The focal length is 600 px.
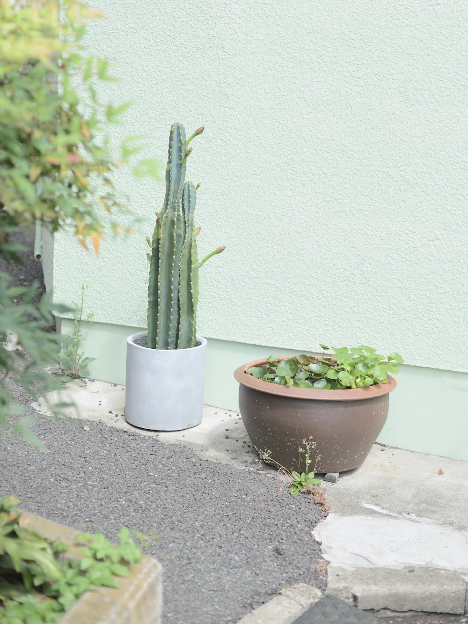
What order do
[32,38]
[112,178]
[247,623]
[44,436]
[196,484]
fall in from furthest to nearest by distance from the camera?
[112,178] > [44,436] > [196,484] > [247,623] > [32,38]

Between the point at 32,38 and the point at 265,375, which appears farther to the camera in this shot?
the point at 265,375

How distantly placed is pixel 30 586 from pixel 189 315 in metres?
2.40

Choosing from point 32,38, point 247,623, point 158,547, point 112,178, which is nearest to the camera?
point 32,38

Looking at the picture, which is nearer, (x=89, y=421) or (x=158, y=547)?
(x=158, y=547)

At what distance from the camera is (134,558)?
5.16 feet

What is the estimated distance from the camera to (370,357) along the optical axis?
3346mm

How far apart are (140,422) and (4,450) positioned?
0.86 meters

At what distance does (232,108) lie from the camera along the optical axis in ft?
13.3

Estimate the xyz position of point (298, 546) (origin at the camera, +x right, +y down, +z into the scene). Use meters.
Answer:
(0.28, 1.02, 2.62)

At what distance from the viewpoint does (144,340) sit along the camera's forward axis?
13.9 feet

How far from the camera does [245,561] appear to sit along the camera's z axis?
2479 mm

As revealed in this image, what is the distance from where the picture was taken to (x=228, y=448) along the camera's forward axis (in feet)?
12.1

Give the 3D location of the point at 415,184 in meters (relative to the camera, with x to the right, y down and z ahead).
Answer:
(1.10, -0.77, 3.64)

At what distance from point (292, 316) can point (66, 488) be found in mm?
1811

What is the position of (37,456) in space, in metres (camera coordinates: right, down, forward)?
(-1.11, 0.81, 3.38)

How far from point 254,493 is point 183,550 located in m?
0.64

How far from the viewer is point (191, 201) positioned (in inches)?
148

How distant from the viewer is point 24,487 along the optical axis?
2.98 meters

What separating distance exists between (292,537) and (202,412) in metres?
1.59

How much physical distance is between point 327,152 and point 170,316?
1.45 meters

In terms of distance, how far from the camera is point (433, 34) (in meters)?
3.49
